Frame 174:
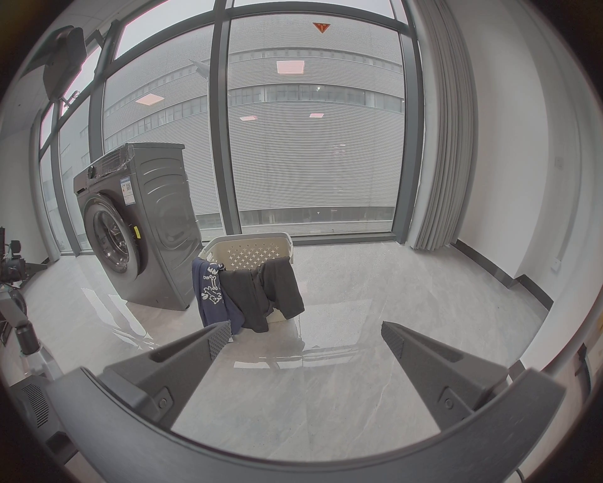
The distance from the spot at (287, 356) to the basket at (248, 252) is 20 in.
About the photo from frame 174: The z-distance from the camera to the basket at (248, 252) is 31 in.
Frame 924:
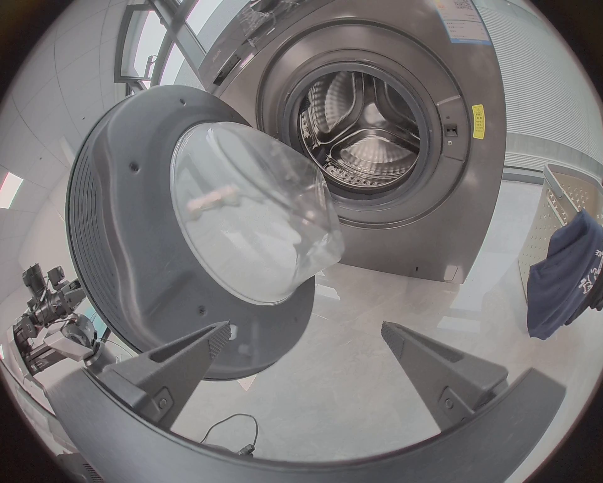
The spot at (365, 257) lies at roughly 22 in from the camera.
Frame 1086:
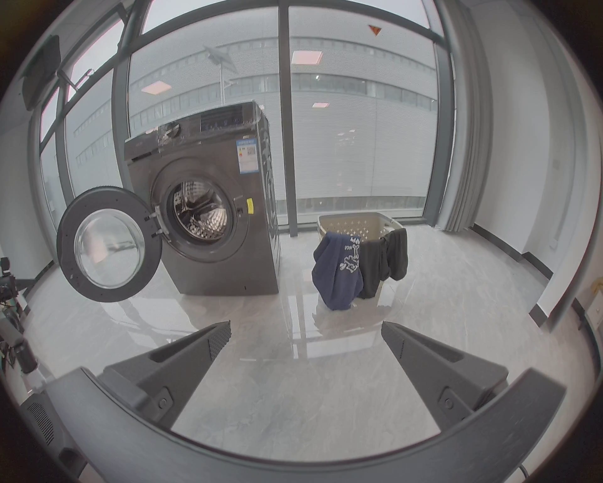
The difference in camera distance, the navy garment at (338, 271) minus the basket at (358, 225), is -10 in.
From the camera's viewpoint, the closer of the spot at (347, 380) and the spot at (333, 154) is the spot at (347, 380).
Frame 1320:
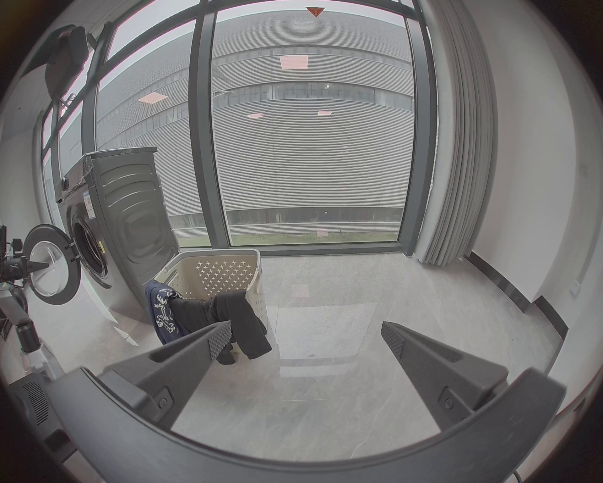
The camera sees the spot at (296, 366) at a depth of 21 in.
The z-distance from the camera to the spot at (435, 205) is 35 in.
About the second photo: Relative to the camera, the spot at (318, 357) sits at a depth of 18 in.
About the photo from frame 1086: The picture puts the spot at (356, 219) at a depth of 34 in.
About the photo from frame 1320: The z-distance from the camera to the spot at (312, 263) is 45 in.
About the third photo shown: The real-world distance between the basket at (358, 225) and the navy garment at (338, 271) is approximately 15 in.
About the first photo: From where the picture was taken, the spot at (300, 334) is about 26 in away.
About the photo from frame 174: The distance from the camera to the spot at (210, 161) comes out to 43 in.
